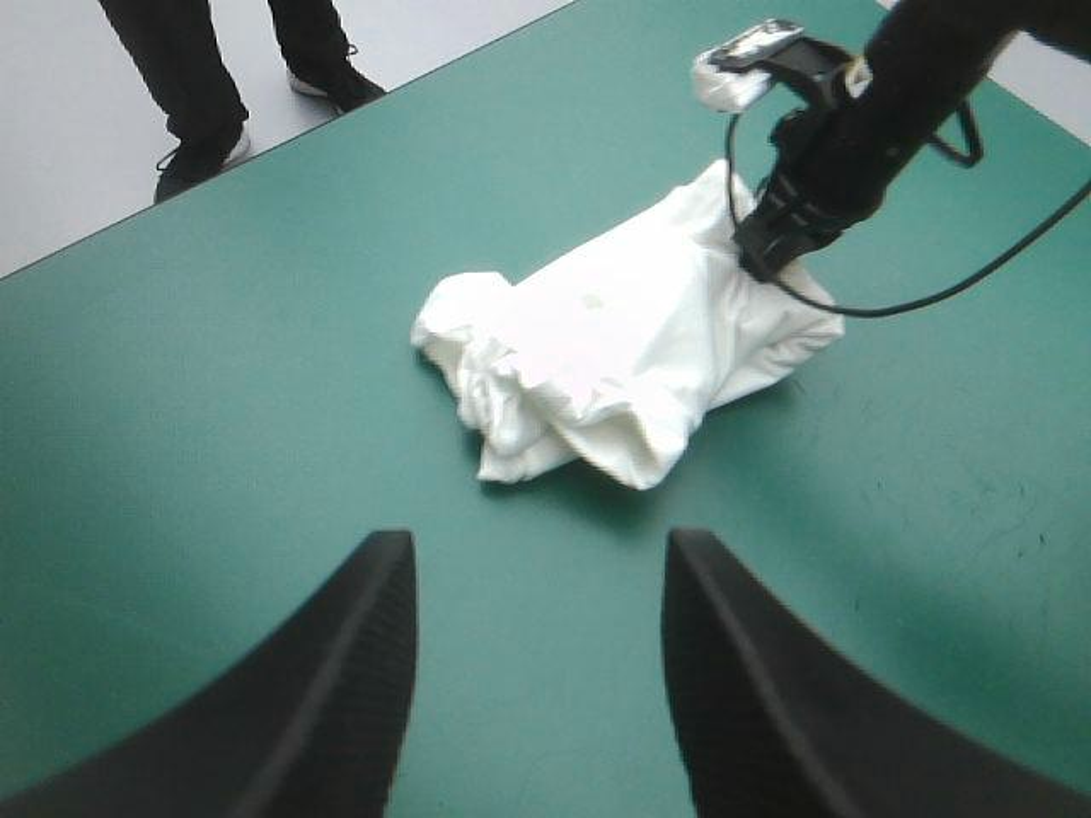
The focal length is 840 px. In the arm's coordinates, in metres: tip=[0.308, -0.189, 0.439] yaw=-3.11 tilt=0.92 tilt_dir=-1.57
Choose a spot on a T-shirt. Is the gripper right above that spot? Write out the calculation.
T-shirt: pixel (614, 341)
Spot straight below the gripper: (522, 812)
Offset right in the picture ≈ 0.056 m
Offset up in the picture ≈ 0.240 m
Picture right, in the arm's axes = (cos(yaw), sin(yaw)) = (cos(-3.11), sin(-3.11)) = (-1.000, -0.032)
Picture up, in the arm's axes = (-sin(yaw), cos(yaw)) = (0.032, -1.000)
Move = offset right · picture right + offset up · picture up = 0.056 · (-1.000, -0.032) + 0.240 · (0.032, -1.000) = (-0.048, -0.242) m
Target = tip + move = (0.308, -0.189) + (-0.048, -0.242) = (0.260, -0.431) m
Distance to move = √((-0.048)² + (-0.242)²) = 0.247 m
Lined up (within 0.02 m)? 0.247 ≥ 0.02, so no
